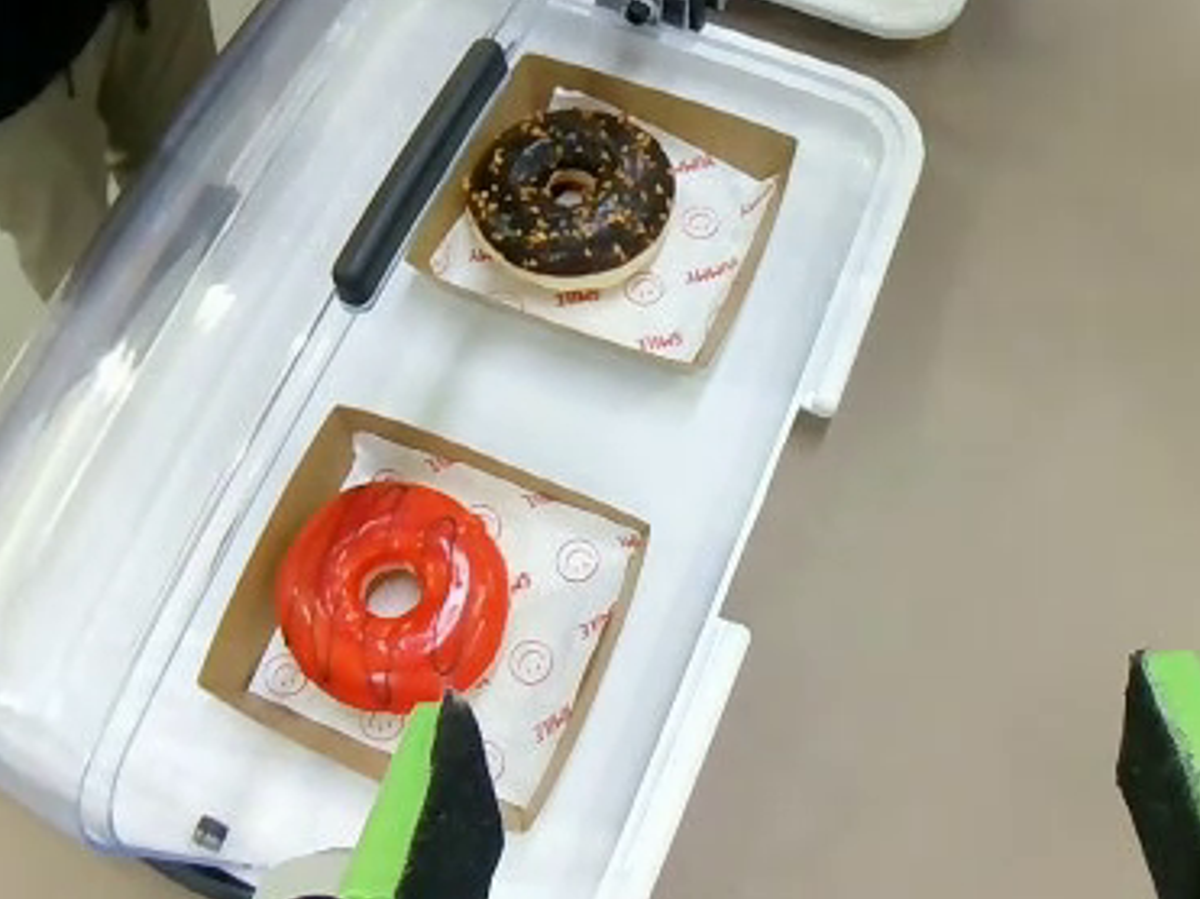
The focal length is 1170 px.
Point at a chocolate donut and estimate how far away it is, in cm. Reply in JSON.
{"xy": [567, 195], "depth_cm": 51.8}
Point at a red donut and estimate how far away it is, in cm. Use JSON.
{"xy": [373, 661], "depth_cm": 41.9}
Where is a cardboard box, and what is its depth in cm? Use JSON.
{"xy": [325, 467], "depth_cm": 46.4}
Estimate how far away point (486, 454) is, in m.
0.475
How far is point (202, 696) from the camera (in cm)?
41.7
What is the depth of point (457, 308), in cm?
51.7
